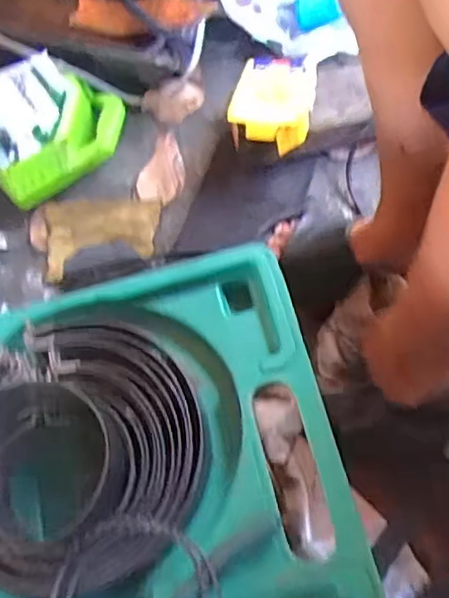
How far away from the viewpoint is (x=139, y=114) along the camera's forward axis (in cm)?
77.5

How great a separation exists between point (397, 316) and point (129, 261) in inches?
14.35

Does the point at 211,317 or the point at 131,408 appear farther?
the point at 211,317

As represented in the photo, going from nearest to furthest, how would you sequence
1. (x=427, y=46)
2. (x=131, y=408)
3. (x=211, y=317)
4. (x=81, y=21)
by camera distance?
1. (x=131, y=408)
2. (x=211, y=317)
3. (x=427, y=46)
4. (x=81, y=21)

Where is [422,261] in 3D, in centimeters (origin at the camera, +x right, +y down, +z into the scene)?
(14.7, -2.8, 43.1)

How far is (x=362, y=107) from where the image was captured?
0.728m

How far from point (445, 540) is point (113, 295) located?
462mm

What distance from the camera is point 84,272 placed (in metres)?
0.717

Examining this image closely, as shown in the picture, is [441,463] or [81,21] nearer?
[441,463]

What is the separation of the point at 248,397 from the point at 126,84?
0.604 meters

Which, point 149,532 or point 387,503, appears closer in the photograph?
point 149,532

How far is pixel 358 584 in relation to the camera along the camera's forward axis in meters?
0.275

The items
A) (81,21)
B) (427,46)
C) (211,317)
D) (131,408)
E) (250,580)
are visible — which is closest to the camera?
(250,580)

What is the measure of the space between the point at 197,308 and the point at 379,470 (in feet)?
1.162

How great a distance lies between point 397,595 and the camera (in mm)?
559

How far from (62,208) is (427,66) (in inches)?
18.35

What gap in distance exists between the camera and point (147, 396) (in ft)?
1.044

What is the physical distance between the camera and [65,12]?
845 millimetres

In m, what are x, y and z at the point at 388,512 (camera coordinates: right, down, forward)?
(0.172, 0.223, 0.600)

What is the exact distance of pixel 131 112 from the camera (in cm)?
77.0

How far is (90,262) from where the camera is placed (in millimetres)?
716

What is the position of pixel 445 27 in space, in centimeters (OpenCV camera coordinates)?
(14.8, -18.1, 39.0)

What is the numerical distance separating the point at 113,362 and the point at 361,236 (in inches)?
13.60
